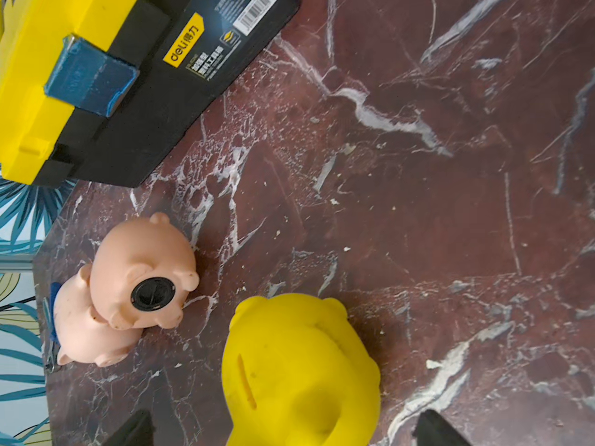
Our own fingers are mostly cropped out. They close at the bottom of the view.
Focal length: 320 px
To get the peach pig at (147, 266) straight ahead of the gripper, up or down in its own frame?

down

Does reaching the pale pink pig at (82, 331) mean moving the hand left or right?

left

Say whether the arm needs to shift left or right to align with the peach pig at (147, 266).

left

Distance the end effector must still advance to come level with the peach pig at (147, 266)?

20 cm

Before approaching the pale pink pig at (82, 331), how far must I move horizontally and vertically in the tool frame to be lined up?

left by 24 cm, then down by 16 cm

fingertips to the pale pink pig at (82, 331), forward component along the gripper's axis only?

23 cm

